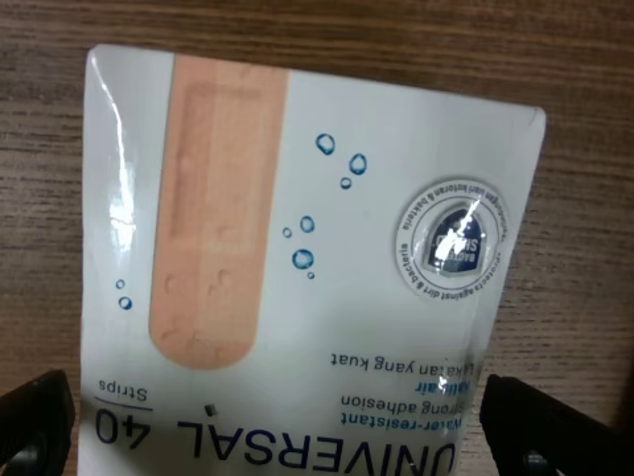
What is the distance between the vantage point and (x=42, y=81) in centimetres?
10.4

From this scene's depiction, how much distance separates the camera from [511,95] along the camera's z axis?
11.9 centimetres

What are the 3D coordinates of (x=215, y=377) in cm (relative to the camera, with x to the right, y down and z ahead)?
(-1.9, 2.6, 8.0)

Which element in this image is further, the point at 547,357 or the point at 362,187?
the point at 547,357

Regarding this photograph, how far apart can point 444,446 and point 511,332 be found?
0.06 meters

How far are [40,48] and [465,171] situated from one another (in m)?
0.11

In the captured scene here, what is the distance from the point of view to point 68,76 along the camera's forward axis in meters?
0.10

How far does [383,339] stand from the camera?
0.268ft

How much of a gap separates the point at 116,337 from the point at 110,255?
0.02 metres

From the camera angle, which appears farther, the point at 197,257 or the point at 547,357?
the point at 547,357

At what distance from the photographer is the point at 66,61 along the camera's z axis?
0.10m

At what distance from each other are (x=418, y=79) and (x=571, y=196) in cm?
5.6

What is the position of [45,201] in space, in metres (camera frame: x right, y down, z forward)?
(-0.073, -0.010, 0.109)

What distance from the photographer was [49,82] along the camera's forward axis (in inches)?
4.12

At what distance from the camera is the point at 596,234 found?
0.13 meters

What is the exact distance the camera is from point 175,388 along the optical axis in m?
0.08

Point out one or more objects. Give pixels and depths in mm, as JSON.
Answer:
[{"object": "white plaster box", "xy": [312, 251], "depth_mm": 78}]
